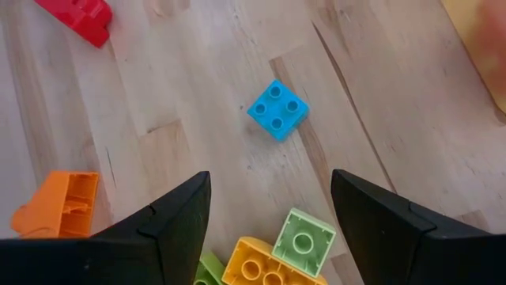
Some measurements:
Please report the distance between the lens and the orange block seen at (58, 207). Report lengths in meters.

0.204 meters

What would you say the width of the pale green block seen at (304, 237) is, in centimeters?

3.2 centimeters

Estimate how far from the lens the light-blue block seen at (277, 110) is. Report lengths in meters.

0.183 meters

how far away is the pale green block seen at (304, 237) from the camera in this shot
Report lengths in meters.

0.169 meters

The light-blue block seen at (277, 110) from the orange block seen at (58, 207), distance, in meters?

0.189 meters

